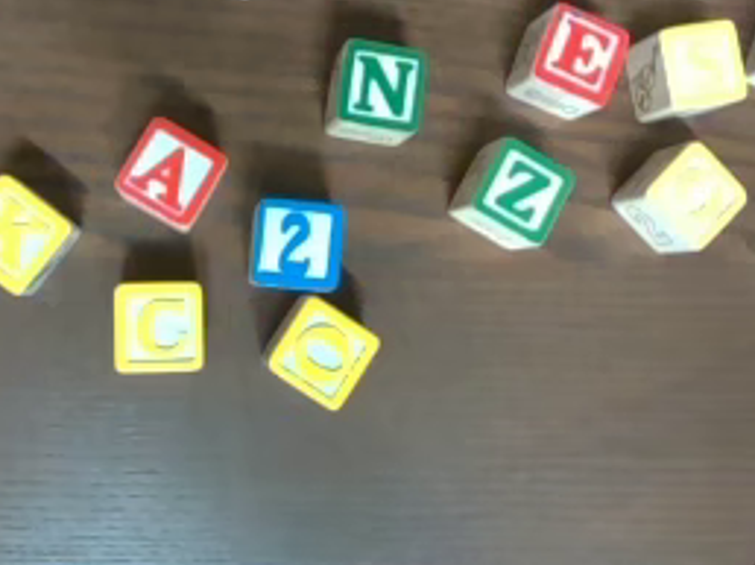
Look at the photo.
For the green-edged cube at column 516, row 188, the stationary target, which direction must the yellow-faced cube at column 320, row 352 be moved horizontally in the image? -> right
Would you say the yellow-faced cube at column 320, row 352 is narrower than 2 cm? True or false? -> false
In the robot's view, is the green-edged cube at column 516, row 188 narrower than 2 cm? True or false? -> false
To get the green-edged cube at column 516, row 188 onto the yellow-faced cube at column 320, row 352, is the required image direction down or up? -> down
